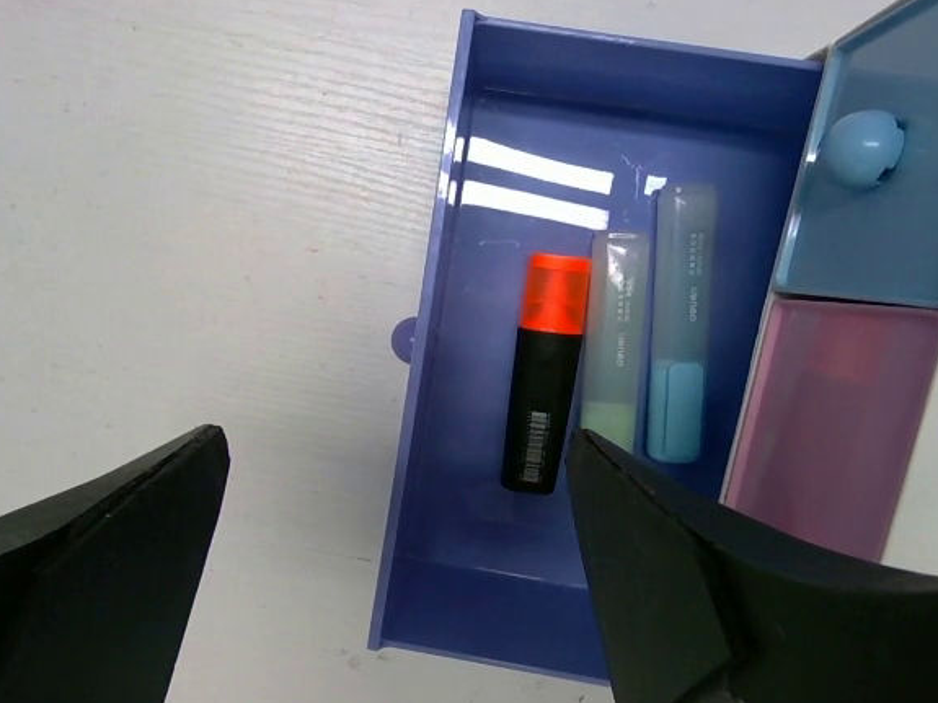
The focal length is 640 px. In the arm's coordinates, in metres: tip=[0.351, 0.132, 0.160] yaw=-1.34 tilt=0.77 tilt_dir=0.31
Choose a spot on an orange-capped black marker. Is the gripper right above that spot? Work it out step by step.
Orange-capped black marker: pixel (540, 377)
Spot straight below the gripper: (420, 391)
Error right in the image: about 0.047 m
Error up in the image: about -0.001 m
Image right, in the arm's axes = (cos(yaw), sin(yaw)) = (cos(-1.34), sin(-1.34)) = (0.229, -0.973)
Image up, in the arm's axes = (-sin(yaw), cos(yaw)) = (0.973, 0.229)
Move = error right * image right + error up * image up = 0.047 * (0.229, -0.973) + (-0.001) * (0.973, 0.229) = (0.010, -0.046) m
Target = tip + move = (0.351, 0.132) + (0.010, -0.046) = (0.361, 0.086) m
Distance to move = sqrt(0.010^2 + (-0.046)^2) = 0.047 m
Lined up (within 0.02 m)? 0.047 >= 0.02, so no
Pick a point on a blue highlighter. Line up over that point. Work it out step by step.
Blue highlighter: pixel (679, 328)
Spot straight below the gripper: (420, 391)
Error right in the image: about 0.106 m
Error up in the image: about 0.020 m
Image right, in the arm's axes = (cos(yaw), sin(yaw)) = (cos(-1.34), sin(-1.34)) = (0.229, -0.973)
Image up, in the arm's axes = (-sin(yaw), cos(yaw)) = (0.973, 0.229)
Move = error right * image right + error up * image up = 0.106 * (0.229, -0.973) + 0.020 * (0.973, 0.229) = (0.044, -0.099) m
Target = tip + move = (0.351, 0.132) + (0.044, -0.099) = (0.395, 0.033) m
Distance to move = sqrt(0.044^2 + (-0.099)^2) = 0.108 m
Lined up already (within 0.02 m)? 0.108 >= 0.02, so no
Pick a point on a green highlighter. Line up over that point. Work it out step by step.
Green highlighter: pixel (612, 353)
Spot straight below the gripper: (420, 391)
Error right in the image: about 0.078 m
Error up in the image: about 0.009 m
Image right, in the arm's axes = (cos(yaw), sin(yaw)) = (cos(-1.34), sin(-1.34)) = (0.229, -0.973)
Image up, in the arm's axes = (-sin(yaw), cos(yaw)) = (0.973, 0.229)
Move = error right * image right + error up * image up = 0.078 * (0.229, -0.973) + 0.009 * (0.973, 0.229) = (0.027, -0.074) m
Target = tip + move = (0.351, 0.132) + (0.027, -0.074) = (0.378, 0.058) m
Distance to move = sqrt(0.027^2 + (-0.074)^2) = 0.079 m
Lined up already (within 0.02 m)? 0.079 >= 0.02, so no
